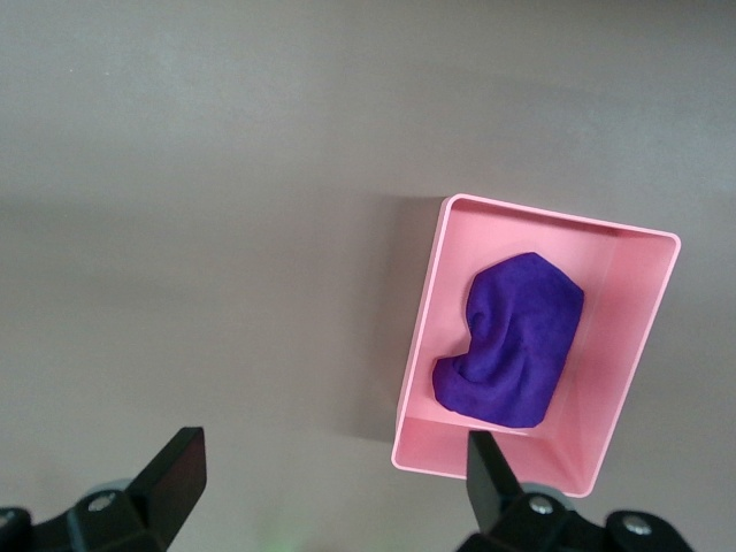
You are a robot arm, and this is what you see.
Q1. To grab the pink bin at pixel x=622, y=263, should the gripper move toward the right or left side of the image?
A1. right

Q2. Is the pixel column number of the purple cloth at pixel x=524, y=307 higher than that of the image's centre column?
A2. yes

